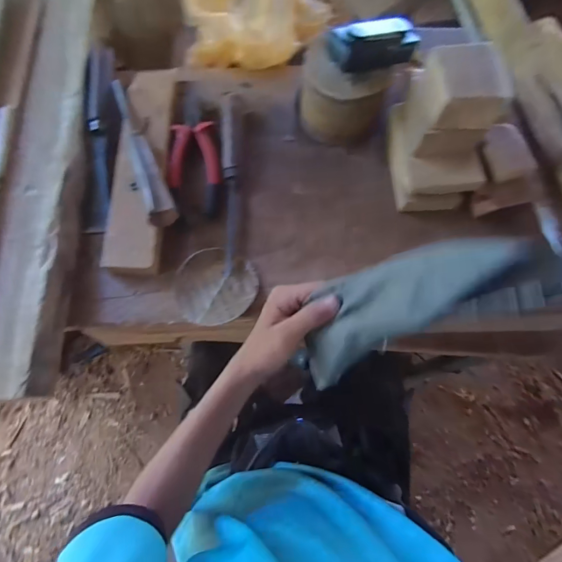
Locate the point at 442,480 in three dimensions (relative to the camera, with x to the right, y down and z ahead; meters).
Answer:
(0.441, 0.555, 1.036)

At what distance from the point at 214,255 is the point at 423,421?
3.065ft

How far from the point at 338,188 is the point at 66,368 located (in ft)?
3.58

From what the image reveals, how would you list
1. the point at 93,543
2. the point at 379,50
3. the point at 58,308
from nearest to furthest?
1. the point at 93,543
2. the point at 58,308
3. the point at 379,50

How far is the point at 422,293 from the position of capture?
0.23 m

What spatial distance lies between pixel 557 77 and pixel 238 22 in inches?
15.32

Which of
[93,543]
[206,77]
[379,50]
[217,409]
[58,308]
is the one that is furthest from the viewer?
[206,77]

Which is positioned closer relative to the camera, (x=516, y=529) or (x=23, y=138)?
(x=23, y=138)

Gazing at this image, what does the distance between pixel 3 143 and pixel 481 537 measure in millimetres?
1320

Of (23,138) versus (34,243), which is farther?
(23,138)

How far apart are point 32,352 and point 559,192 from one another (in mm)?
614

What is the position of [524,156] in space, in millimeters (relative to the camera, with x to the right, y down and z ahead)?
(268, -136, 438)

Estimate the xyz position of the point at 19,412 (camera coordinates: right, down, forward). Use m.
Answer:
(-0.862, 0.433, 1.117)

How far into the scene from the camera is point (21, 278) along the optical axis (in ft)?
1.22

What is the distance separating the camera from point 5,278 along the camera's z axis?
0.37 metres

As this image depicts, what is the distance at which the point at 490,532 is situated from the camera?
0.98 m

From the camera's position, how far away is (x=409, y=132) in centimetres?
43.0

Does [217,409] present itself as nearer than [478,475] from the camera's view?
Yes

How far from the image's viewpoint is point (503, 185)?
1.411 feet

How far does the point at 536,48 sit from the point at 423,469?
992mm

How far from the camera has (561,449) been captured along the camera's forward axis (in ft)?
3.50

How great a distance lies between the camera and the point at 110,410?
106.8 cm

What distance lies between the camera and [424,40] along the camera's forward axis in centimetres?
56.4
